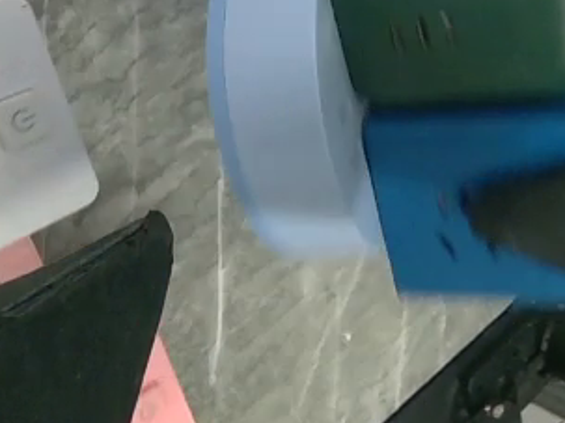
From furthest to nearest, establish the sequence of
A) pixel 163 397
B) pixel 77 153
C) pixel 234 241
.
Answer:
pixel 234 241 > pixel 163 397 > pixel 77 153

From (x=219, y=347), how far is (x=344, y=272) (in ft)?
0.257

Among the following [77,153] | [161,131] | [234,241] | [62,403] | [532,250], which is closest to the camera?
[62,403]

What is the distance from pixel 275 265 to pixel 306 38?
21.7cm

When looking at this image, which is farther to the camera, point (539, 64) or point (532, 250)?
point (532, 250)

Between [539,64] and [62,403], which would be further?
[539,64]

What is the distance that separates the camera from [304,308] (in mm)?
387

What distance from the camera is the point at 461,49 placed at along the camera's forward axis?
0.527 feet

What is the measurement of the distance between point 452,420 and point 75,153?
364mm

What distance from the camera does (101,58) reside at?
29.0 centimetres

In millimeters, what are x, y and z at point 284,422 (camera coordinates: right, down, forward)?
(2, 111, 399)

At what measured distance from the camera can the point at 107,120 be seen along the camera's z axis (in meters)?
0.298

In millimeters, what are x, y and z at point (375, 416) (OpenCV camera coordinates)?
(57, 123, 444)

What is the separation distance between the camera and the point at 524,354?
0.513 m

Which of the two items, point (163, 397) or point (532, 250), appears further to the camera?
point (163, 397)

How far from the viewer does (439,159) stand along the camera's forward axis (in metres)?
0.179

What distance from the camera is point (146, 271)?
14.6 centimetres

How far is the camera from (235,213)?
34.6cm

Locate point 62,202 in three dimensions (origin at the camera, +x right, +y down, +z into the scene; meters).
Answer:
(-0.057, -0.003, 0.204)

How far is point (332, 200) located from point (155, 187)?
15.7 centimetres

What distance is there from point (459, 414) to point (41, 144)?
0.378 m

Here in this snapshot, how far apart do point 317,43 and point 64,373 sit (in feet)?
0.280

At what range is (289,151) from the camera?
0.170m
